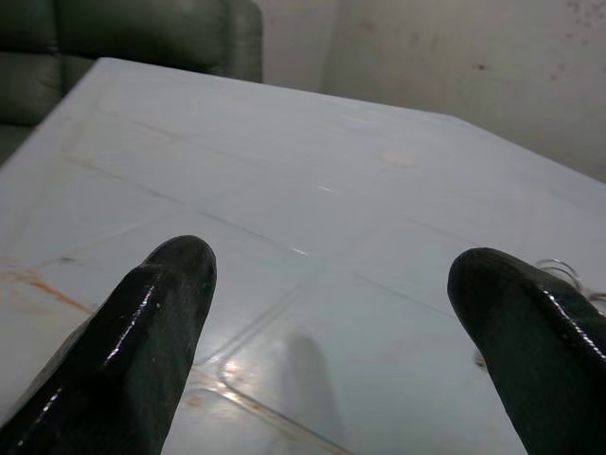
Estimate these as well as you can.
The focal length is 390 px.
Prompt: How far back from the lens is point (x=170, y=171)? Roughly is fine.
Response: 32 cm

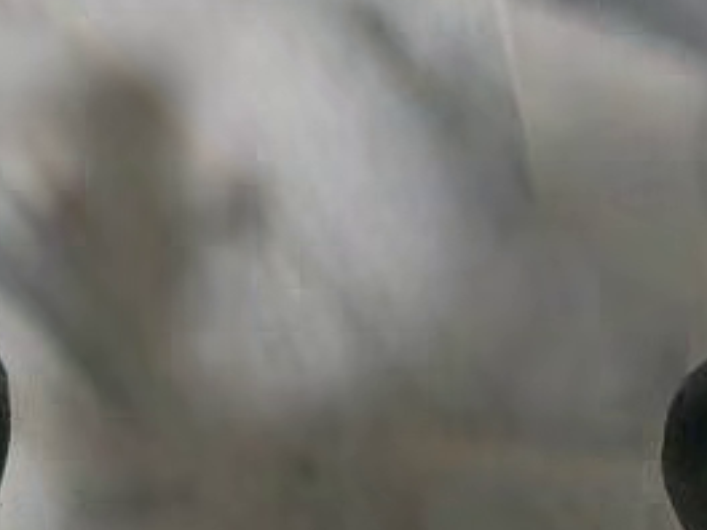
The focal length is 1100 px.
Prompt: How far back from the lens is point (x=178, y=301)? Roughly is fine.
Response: 65 cm

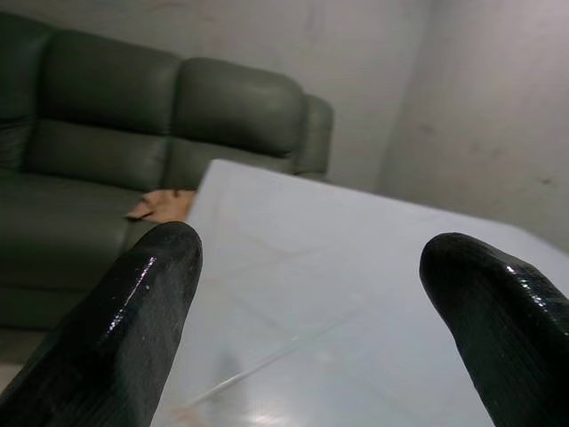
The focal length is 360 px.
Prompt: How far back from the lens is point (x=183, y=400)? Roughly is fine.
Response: 22 cm

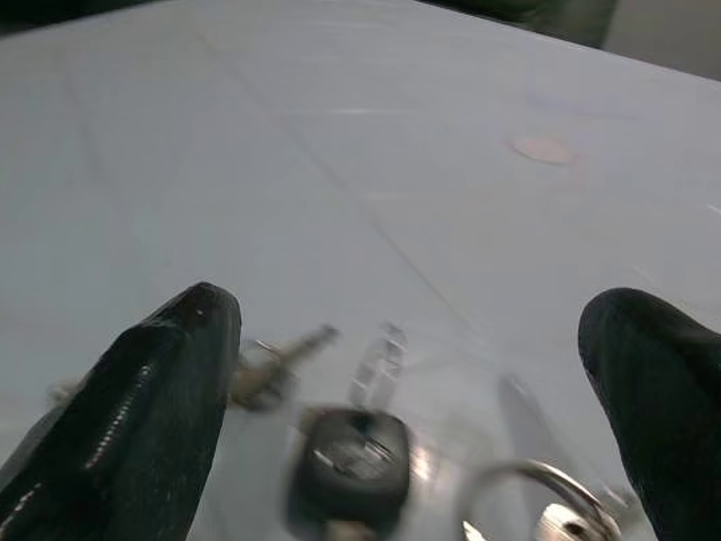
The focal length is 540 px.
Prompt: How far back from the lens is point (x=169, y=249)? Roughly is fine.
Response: 22 cm

